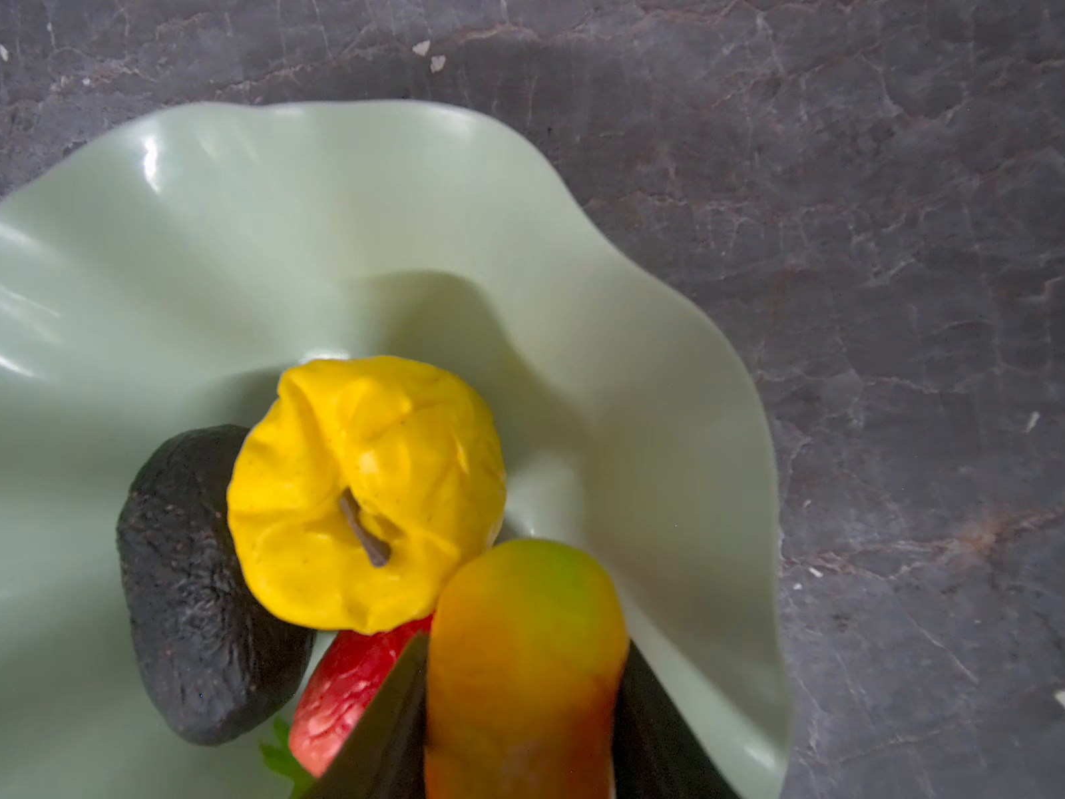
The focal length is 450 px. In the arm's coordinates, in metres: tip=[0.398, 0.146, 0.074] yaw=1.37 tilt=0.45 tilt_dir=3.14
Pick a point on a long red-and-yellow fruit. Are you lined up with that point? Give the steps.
Long red-and-yellow fruit: at (530, 642)
Going straight down, the gripper lands at: (538, 655)
Gap right in the picture ≈ 0.000 m
Gap up in the picture ≈ 0.014 m
Picture right, in the arm's axes = (cos(yaw), sin(yaw)) = (cos(1.37), sin(1.37)) = (0.199, 0.980)
Picture up, in the arm's axes = (-sin(yaw), cos(yaw)) = (-0.980, 0.199)
Move = gap right × picture right + gap up × picture up = 0.000 × (0.199, 0.980) + 0.014 × (-0.980, 0.199) = (-0.014, 0.003) m
Target = tip + move = (0.398, 0.146) + (-0.014, 0.003) = (0.384, 0.149) m
Length of the move = √((-0.014)² + 0.003²) = 0.014 m
Lined up (within 0.02 m)? 0.014 < 0.02, so yes
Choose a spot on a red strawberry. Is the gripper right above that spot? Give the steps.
Red strawberry: at (353, 670)
Going straight down, the gripper lands at: (538, 655)
Gap right in the picture ≈ -0.054 m
Gap up in the picture ≈ -0.021 m
Picture right, in the arm's axes = (cos(yaw), sin(yaw)) = (cos(1.37), sin(1.37)) = (0.199, 0.980)
Picture up, in the arm's axes = (-sin(yaw), cos(yaw)) = (-0.980, 0.199)
Move = gap right × picture right + gap up × picture up = -0.054 × (0.199, 0.980) + (-0.021) × (-0.980, 0.199) = (0.010, -0.057) m
Target = tip + move = (0.398, 0.146) + (0.010, -0.057) = (0.408, 0.089) m
Length of the move = √(0.010² + (-0.057)²) = 0.058 m
Lined up (within 0.02 m)? 0.058 ≥ 0.02, so no
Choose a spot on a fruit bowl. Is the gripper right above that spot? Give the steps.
Fruit bowl: at (233, 242)
Going straight down, the gripper lands at: (538, 655)
Gap right in the picture ≈ -0.083 m
Gap up in the picture ≈ 0.087 m
Picture right, in the arm's axes = (cos(yaw), sin(yaw)) = (cos(1.37), sin(1.37)) = (0.199, 0.980)
Picture up, in the arm's axes = (-sin(yaw), cos(yaw)) = (-0.980, 0.199)
Move = gap right × picture right + gap up × picture up = -0.083 × (0.199, 0.980) + 0.087 × (-0.980, 0.199) = (-0.102, -0.064) m
Target = tip + move = (0.398, 0.146) + (-0.102, -0.064) = (0.296, 0.082) m
Length of the move = √((-0.102)² + (-0.064)²) = 0.120 m
Lined up (within 0.02 m)? 0.120 ≥ 0.02, so no
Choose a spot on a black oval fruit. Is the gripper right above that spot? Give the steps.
Black oval fruit: at (224, 658)
Going straight down, the gripper lands at: (538, 655)
Gap right in the picture ≈ -0.089 m
Gap up in the picture ≈ -0.018 m
Picture right, in the arm's axes = (cos(yaw), sin(yaw)) = (cos(1.37), sin(1.37)) = (0.199, 0.980)
Picture up, in the arm's axes = (-sin(yaw), cos(yaw)) = (-0.980, 0.199)
Move = gap right × picture right + gap up × picture up = -0.089 × (0.199, 0.980) + (-0.018) × (-0.980, 0.199) = (0.000, -0.091) m
Target = tip + move = (0.398, 0.146) + (0.000, -0.091) = (0.398, 0.055) m
Length of the move = √(0.000² + (-0.091)²) = 0.091 m
Lined up (within 0.02 m)? 0.091 ≥ 0.02, so no
